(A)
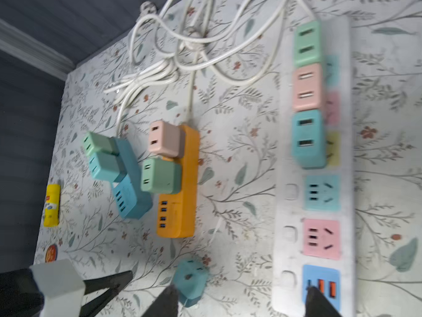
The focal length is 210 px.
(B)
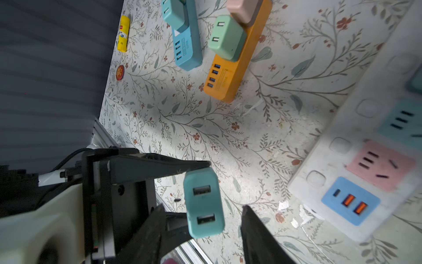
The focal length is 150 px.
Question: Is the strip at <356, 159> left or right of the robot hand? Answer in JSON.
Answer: {"result": "right"}

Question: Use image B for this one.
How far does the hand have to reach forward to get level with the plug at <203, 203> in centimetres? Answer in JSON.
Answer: {"result_cm": 0.8}

